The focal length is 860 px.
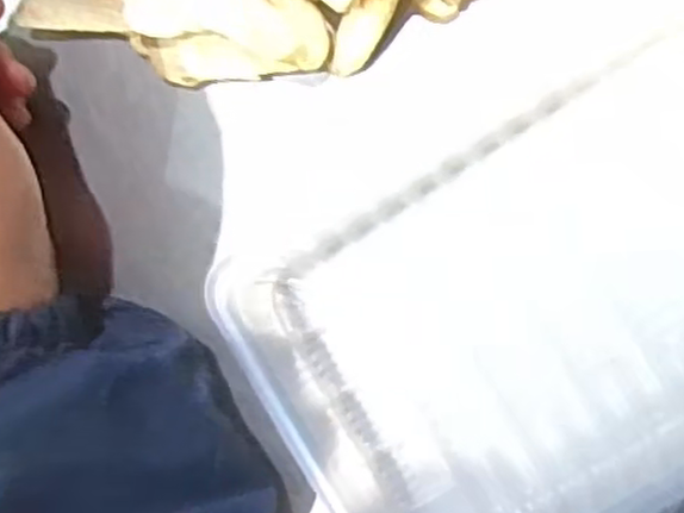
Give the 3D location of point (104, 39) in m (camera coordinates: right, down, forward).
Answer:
(-0.089, -0.082, 0.336)

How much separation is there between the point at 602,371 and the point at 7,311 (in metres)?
0.20

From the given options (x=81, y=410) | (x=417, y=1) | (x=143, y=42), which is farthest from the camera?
(x=143, y=42)

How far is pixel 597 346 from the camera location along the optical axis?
288 mm

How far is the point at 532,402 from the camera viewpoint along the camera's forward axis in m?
0.30

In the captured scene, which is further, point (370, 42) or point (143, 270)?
point (143, 270)

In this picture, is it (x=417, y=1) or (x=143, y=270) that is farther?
(x=143, y=270)

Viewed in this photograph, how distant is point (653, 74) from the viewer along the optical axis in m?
0.29

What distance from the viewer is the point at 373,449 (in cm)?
31.4

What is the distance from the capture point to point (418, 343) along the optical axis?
0.31 m

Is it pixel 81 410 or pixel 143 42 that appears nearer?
pixel 81 410

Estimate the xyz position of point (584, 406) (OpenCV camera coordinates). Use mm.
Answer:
(84, 52, 290)

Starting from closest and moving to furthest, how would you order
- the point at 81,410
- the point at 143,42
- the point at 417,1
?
the point at 81,410, the point at 417,1, the point at 143,42

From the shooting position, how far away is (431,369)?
1.012 feet

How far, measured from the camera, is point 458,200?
30.0 cm

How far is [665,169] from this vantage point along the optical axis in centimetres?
28.3

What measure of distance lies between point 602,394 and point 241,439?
126 millimetres

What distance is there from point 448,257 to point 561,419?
6.9 centimetres

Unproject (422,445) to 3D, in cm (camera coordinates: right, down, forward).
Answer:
(3.0, 6.9, 31.2)

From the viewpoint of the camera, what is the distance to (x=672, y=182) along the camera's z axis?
0.928 feet

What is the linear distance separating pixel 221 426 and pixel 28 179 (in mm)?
103

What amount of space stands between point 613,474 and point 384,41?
17.1cm

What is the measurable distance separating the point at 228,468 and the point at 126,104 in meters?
0.14
